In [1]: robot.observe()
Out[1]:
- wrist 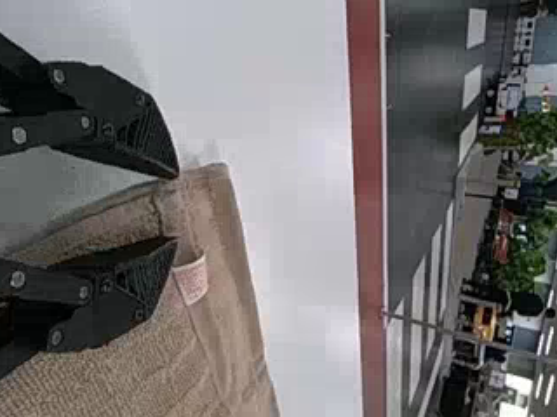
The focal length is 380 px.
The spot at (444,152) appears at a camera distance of 4.92 meters.
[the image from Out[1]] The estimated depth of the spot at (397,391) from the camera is 4.49 meters.
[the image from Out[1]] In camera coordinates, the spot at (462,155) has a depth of 6.20 meters.
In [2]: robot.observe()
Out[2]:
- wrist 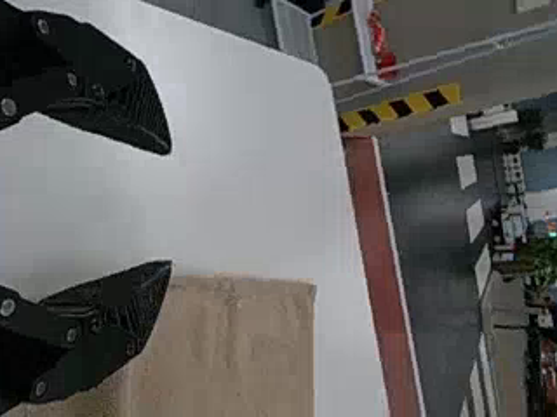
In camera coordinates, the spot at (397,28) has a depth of 1.95 meters.
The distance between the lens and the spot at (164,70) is 0.34 meters.
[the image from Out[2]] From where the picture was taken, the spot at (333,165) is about 0.57 meters away.
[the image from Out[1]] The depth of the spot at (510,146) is 7.46 meters.
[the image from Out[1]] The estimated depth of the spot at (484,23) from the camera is 6.38 meters.
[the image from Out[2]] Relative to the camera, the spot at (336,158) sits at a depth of 0.58 meters.
